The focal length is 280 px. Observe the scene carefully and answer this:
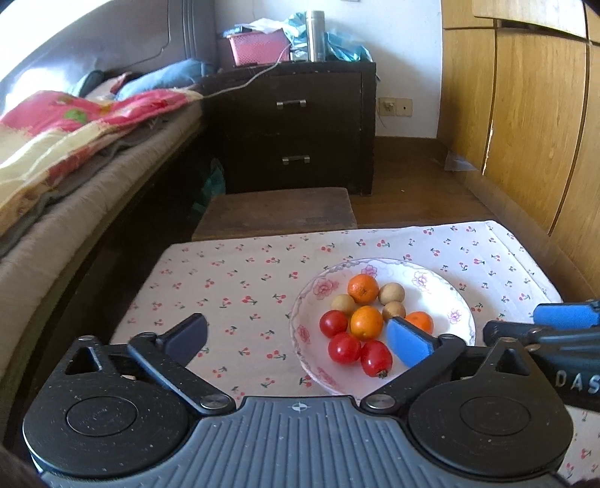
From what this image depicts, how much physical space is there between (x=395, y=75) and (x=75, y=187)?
1.315 m

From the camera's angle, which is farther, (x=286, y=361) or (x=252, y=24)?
(x=252, y=24)

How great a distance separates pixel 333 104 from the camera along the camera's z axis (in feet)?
2.665

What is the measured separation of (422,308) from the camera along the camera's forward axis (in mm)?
289

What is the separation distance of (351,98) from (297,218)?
0.577 meters

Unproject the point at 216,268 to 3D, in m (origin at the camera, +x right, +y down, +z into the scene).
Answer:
(-0.118, 0.019, 0.388)

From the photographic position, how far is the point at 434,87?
42.33 inches

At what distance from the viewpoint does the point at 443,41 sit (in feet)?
2.926

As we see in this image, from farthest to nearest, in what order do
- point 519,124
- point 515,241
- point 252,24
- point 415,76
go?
point 415,76 → point 252,24 → point 519,124 → point 515,241

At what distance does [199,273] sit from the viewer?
37.9cm

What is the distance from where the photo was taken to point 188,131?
2.304 ft

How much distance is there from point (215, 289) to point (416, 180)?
1060mm

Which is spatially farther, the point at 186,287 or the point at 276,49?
the point at 276,49

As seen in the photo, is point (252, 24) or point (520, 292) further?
point (252, 24)

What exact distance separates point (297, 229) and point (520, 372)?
39.7 cm

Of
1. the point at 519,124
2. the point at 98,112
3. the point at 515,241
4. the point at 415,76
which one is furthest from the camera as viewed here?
the point at 415,76

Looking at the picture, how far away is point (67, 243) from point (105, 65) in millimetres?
1155

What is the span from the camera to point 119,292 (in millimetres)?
357

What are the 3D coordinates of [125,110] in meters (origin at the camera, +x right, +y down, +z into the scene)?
(-0.370, -0.306, 0.455)

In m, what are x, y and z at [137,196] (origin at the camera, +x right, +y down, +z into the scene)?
(-0.301, -0.108, 0.450)

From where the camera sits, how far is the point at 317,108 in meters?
0.819

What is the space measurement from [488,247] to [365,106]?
25.97 inches

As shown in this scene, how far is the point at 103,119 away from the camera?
0.361m
